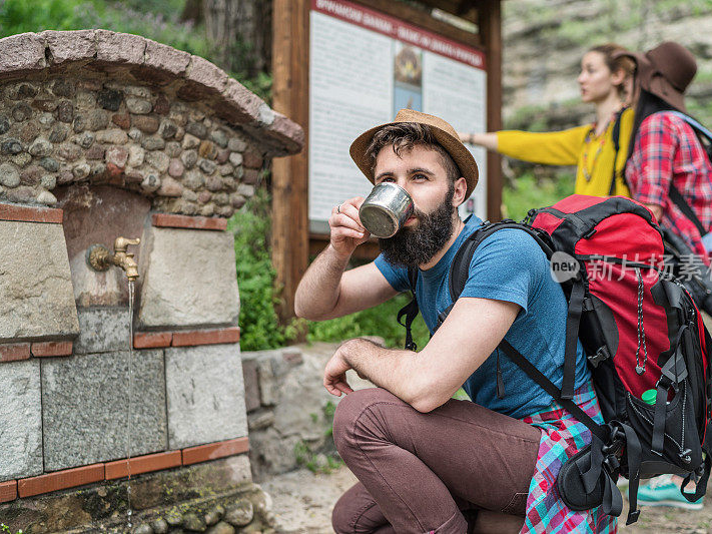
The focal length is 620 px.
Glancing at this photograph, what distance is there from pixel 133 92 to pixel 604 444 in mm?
2607

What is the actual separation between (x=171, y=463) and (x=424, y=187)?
1.90 meters

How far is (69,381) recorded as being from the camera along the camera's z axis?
112 inches

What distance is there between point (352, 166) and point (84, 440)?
2.75 m

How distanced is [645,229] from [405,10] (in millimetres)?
3681

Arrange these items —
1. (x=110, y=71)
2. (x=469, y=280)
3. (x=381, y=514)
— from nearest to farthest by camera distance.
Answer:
(x=469, y=280), (x=381, y=514), (x=110, y=71)

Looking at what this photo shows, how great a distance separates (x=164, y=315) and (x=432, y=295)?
1.48 m

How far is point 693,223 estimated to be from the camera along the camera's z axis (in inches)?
132

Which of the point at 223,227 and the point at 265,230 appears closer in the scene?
the point at 223,227

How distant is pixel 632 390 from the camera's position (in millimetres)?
2175

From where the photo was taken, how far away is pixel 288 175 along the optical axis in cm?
445

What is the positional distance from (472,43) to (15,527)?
17.2 ft

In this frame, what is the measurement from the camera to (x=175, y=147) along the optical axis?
10.7ft

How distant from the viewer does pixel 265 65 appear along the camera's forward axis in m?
5.37

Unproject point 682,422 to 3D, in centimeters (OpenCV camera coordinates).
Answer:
(113, 54, 213)

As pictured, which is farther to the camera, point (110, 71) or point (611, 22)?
point (611, 22)

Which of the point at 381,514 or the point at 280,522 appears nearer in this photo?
the point at 381,514

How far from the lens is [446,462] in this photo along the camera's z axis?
6.87ft

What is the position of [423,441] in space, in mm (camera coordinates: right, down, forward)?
(226, 586, 2087)

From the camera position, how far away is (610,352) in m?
2.13

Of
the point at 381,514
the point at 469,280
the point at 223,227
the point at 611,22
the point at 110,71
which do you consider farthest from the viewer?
the point at 611,22

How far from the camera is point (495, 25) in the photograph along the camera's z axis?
6.07 m

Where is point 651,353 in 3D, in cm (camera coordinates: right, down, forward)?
(104, 30, 216)
